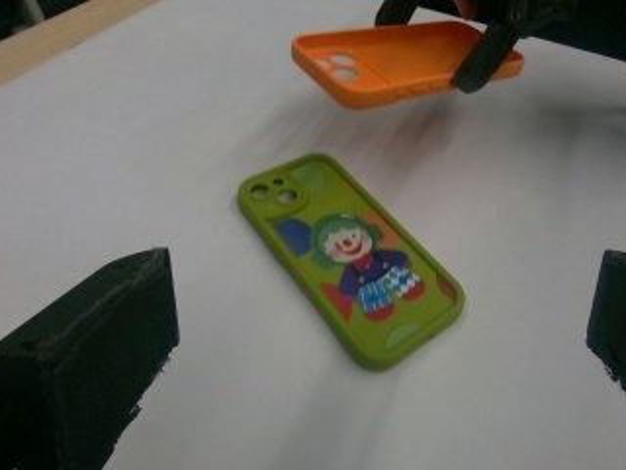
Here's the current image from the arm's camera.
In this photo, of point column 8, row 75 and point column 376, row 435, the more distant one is point column 8, row 75.
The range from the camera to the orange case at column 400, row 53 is 287 mm.
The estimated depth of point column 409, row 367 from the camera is 222 mm.
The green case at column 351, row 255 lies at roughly 252 mm from the camera.
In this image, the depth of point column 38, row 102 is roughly 344 mm.
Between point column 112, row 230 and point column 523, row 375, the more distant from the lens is point column 112, row 230.
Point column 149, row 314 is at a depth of 78 mm.
